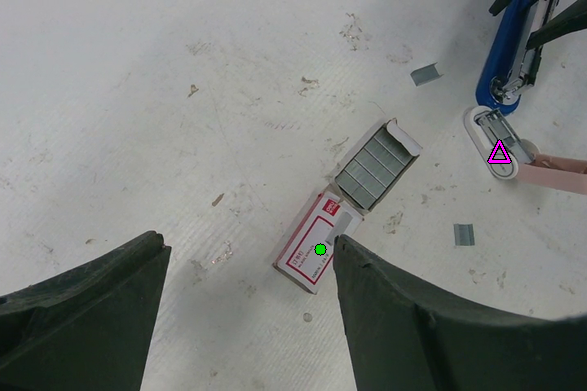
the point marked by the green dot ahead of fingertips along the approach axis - 4.9 cm
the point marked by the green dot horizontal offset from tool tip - 4.8 cm right
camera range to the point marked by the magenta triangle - 28.7 cm
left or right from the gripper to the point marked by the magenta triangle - right
